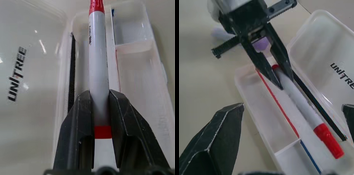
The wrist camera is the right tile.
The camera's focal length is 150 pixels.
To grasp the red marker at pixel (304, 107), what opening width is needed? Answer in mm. 12
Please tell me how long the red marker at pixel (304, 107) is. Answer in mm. 119
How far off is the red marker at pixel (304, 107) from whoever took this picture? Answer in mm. 166
